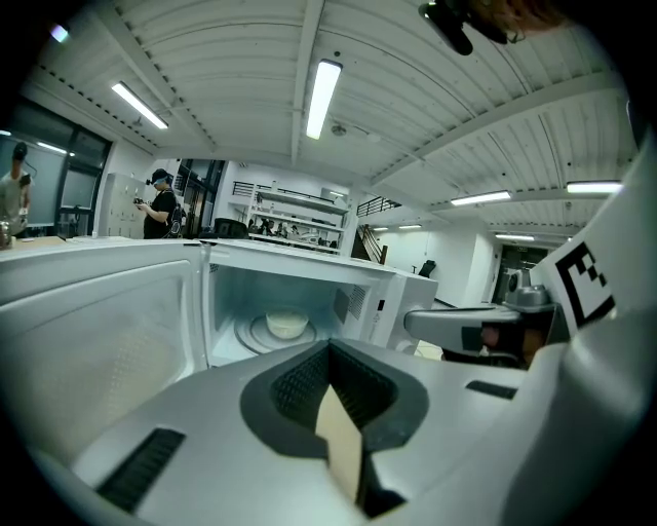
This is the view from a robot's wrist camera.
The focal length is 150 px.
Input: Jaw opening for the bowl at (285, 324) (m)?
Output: 0.088 m
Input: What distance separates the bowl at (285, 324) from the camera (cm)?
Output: 32.9 cm
